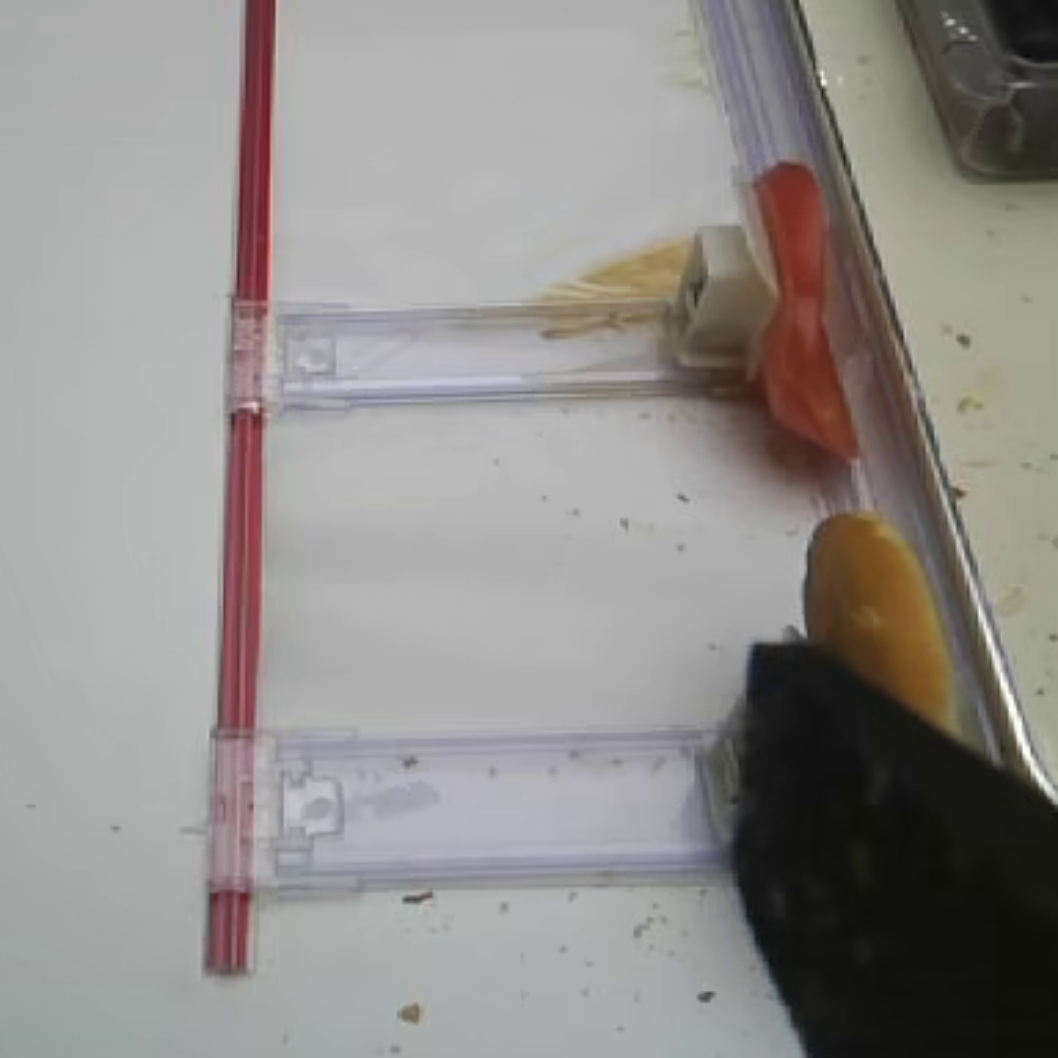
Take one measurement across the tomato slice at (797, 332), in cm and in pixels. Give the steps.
Actual size ~ 8.0 cm
Edge pixels: (774, 168), (813, 446)
Apparent size = sqrt((813 - 774)**2 + (446 - 168)**2) = 281 px
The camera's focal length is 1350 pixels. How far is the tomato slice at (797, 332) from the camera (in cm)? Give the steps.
Depth = focal length * actual size / apparent size = 1350 * 8.0 / 281 = 38.4 cm
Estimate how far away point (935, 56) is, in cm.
42.4
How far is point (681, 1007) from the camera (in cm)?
30.6
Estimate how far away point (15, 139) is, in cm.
46.7
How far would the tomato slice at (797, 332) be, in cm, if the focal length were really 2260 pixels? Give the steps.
Depth = focal length * actual size / apparent size = 2260 * 8.0 / 281 = 64.3 cm
